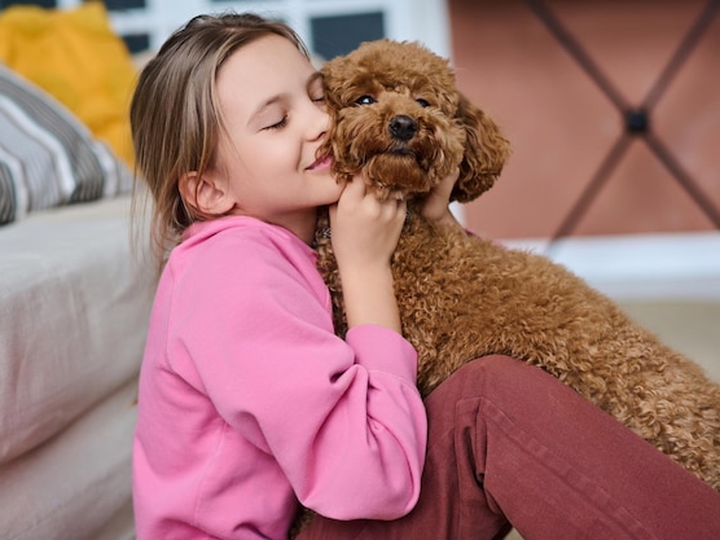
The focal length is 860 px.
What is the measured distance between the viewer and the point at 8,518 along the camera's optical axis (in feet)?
3.52

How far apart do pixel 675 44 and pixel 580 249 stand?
75 centimetres

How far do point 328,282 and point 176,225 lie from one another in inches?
8.8

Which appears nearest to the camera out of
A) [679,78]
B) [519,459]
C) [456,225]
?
[519,459]

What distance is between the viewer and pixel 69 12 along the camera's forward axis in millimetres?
2423

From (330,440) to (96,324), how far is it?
600 mm

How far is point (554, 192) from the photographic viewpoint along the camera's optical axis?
3058mm

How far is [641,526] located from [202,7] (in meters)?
2.73

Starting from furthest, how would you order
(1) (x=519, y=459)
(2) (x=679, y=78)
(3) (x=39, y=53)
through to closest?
(2) (x=679, y=78) → (3) (x=39, y=53) → (1) (x=519, y=459)

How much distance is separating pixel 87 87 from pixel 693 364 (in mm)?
1819

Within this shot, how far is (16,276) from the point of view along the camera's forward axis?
1148 millimetres

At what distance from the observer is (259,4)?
300 cm

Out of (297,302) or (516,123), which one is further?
(516,123)

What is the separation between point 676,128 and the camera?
116 inches

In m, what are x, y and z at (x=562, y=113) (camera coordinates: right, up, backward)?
(0.70, 0.54, -3.01)

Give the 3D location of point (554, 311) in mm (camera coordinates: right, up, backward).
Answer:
(216, -46, -958)

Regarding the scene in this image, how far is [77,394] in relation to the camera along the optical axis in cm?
123

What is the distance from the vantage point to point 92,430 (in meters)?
1.32

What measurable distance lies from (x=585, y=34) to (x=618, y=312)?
2.14 meters

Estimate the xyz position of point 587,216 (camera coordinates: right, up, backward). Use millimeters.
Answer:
(802, 187, -3054)

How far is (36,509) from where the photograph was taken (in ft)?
3.68

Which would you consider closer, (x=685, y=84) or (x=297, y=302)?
(x=297, y=302)
